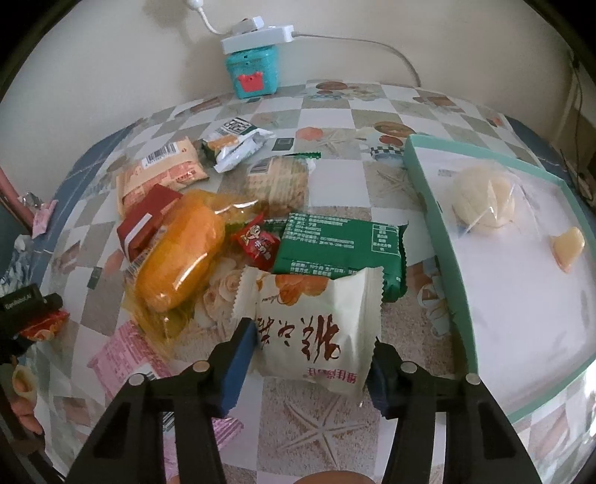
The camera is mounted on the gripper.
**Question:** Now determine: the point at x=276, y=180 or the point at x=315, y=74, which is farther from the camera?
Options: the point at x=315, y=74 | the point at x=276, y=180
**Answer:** the point at x=315, y=74

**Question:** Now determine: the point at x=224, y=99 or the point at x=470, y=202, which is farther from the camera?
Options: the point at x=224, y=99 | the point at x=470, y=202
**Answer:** the point at x=224, y=99

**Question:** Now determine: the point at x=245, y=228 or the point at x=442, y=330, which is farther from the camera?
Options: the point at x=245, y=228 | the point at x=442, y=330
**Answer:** the point at x=245, y=228

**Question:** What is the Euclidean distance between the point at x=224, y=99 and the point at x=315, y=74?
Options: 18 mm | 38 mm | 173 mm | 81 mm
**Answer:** 173 mm

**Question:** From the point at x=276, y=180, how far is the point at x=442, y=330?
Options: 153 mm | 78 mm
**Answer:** 153 mm

